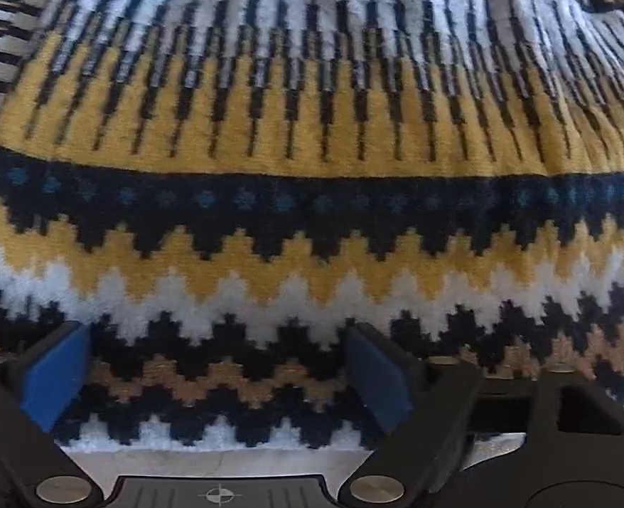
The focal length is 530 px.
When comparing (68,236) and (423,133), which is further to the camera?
(423,133)

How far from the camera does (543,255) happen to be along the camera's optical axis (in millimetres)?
159

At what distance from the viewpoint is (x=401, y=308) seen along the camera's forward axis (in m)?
0.148

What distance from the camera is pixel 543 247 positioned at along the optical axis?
15.9 cm

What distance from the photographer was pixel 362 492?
0.214 feet

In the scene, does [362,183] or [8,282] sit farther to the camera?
[362,183]

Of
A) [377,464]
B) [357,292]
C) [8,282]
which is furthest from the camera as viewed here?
[357,292]

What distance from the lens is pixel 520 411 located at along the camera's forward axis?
8.9cm

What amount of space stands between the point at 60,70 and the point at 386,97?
0.104 meters

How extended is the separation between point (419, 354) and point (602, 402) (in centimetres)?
6.7

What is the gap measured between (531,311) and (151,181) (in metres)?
0.120

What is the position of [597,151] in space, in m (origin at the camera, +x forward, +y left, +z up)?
(0.174, -0.107, 0.035)

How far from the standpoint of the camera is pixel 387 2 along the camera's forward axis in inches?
6.97

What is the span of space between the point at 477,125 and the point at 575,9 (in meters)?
0.099

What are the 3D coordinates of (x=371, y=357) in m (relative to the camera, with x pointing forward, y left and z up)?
(0.120, -0.014, -0.024)

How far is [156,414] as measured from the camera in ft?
0.427

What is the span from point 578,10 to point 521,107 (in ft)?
0.260

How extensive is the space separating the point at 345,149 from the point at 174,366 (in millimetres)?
79

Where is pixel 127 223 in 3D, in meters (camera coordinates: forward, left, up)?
(0.138, 0.050, 0.008)

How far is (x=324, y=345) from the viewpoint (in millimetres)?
143

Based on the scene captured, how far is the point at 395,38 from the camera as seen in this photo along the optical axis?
172mm

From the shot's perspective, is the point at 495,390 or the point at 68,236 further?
the point at 68,236

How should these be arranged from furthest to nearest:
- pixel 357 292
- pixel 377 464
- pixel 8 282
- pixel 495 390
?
pixel 357 292
pixel 8 282
pixel 495 390
pixel 377 464
